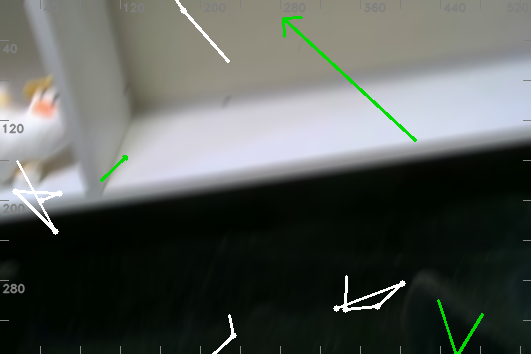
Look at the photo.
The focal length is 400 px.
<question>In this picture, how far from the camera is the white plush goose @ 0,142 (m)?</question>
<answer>0.335</answer>
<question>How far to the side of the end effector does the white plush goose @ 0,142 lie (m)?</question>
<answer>left: 0.186</answer>
